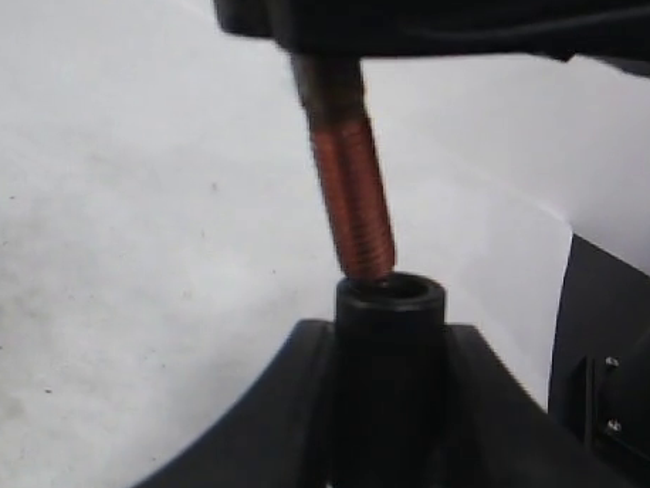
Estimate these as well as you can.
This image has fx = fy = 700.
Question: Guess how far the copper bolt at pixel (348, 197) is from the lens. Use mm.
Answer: ~104 mm

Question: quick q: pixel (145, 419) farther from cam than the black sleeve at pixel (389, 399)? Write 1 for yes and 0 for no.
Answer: 1

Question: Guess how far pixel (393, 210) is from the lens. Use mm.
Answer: ~534 mm

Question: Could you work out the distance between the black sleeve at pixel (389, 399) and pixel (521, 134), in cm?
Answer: ~59.0 cm

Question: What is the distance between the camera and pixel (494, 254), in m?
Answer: ~0.541 m

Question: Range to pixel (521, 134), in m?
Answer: ~0.654 m

